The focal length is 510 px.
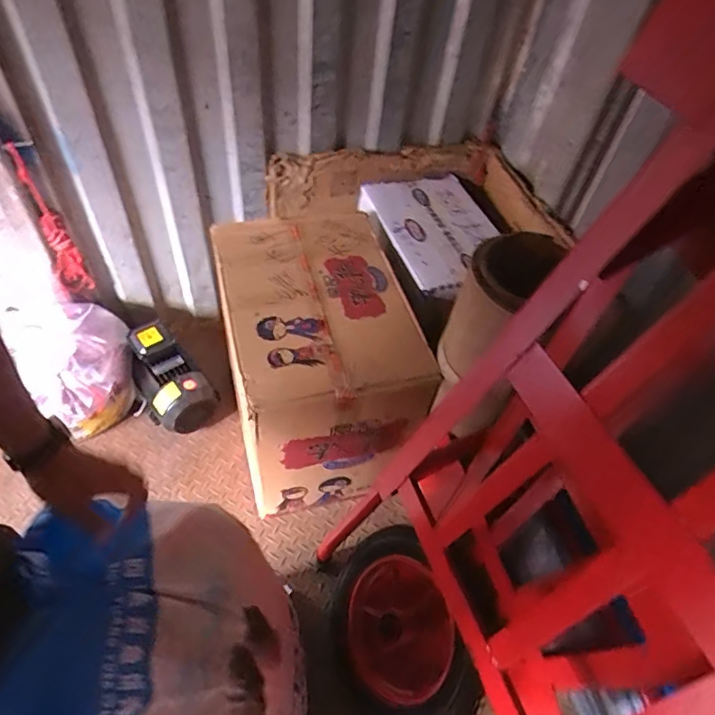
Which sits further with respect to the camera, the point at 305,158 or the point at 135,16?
the point at 305,158

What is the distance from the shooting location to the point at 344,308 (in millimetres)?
1109

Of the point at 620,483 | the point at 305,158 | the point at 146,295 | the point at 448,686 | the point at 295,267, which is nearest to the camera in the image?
the point at 620,483

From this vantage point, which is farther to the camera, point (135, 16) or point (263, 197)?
point (263, 197)

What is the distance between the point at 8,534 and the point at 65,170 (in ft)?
3.016

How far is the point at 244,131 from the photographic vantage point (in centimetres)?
127.0

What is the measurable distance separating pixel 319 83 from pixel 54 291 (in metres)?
0.901

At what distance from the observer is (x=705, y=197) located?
0.434 m

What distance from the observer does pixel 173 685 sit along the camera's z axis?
1.922 feet

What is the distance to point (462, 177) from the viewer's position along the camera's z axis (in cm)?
152.9

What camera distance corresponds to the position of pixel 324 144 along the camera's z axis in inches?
52.18

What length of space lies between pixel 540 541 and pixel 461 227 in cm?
78.2

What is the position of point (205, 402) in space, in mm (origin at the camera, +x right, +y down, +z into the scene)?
(-440, 131, 1462)

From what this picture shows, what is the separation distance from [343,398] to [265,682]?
46.6cm

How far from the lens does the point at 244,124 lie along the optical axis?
1259 mm

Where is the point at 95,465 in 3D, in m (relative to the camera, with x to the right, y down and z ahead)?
(-0.316, 0.130, 0.611)

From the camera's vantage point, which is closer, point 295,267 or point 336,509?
point 295,267

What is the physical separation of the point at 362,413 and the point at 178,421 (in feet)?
2.245

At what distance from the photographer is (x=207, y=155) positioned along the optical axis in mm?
1300

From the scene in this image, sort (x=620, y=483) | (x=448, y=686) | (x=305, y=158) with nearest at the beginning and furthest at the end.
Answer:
(x=620, y=483) < (x=448, y=686) < (x=305, y=158)

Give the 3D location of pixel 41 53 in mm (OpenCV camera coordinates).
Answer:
(-635, -611, 1016)

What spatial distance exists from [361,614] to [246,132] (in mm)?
1175

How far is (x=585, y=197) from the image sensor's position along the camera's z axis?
1.365 m
